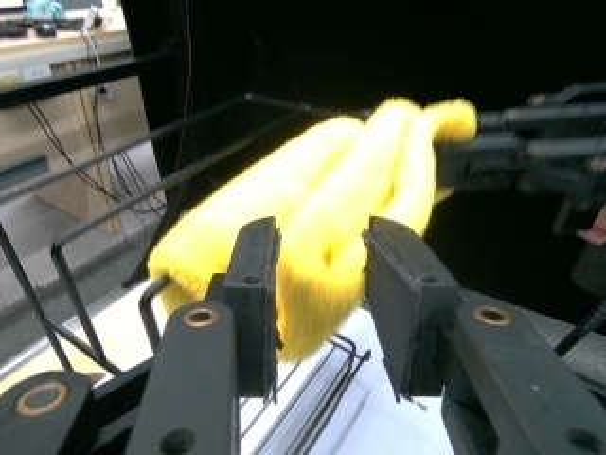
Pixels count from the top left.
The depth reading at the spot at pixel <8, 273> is 138.8 cm.
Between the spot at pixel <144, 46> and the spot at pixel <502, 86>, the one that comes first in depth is the spot at pixel <502, 86>.
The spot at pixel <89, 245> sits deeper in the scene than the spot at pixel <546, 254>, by 51.6 cm.
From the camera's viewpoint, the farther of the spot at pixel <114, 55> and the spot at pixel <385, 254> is the spot at pixel <114, 55>.
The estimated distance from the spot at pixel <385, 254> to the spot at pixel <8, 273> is 168.2 cm.
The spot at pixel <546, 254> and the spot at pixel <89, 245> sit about 150.5 cm from each other.
